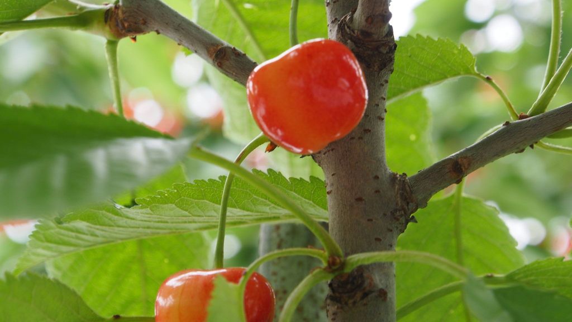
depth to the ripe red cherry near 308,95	19 centimetres
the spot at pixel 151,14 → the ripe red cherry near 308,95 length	5 centimetres
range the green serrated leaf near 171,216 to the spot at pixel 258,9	10 centimetres
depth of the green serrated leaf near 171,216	23 centimetres
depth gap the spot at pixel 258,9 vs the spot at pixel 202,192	8 centimetres
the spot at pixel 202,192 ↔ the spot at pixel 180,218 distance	1 centimetre
